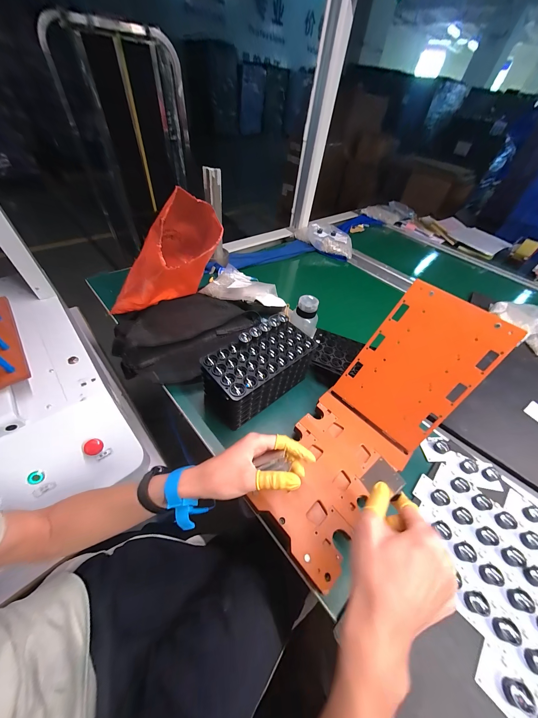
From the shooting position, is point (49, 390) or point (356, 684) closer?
point (356, 684)

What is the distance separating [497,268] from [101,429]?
1522 mm

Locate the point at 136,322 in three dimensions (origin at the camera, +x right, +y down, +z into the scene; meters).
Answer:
(-0.292, -0.079, 0.520)

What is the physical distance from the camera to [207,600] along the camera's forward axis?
0.379 m

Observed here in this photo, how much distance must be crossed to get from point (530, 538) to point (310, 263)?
2.959 feet

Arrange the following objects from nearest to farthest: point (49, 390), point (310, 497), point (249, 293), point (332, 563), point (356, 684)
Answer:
point (356, 684) < point (332, 563) < point (310, 497) < point (49, 390) < point (249, 293)

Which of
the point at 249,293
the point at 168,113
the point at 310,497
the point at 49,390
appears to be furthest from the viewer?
the point at 168,113

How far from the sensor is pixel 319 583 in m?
0.280

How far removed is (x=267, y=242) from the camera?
95.7cm

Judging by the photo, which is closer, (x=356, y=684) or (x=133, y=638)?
(x=356, y=684)

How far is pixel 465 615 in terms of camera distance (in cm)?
29.0

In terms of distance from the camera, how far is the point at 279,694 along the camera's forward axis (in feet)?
1.304

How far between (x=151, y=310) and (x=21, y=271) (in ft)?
1.118

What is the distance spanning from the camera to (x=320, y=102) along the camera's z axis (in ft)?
2.568

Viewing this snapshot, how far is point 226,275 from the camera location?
68.6 centimetres

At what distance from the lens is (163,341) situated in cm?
49.3

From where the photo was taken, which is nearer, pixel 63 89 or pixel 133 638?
pixel 133 638

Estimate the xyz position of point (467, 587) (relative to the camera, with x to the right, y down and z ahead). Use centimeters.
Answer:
(25.8, 29.7, 30.7)

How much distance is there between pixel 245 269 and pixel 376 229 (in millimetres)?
835

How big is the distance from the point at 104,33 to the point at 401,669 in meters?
2.057

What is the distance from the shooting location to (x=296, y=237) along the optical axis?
0.987m

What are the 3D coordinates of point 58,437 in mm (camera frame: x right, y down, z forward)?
(-376, 141, 422)

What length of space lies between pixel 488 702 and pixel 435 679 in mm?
55
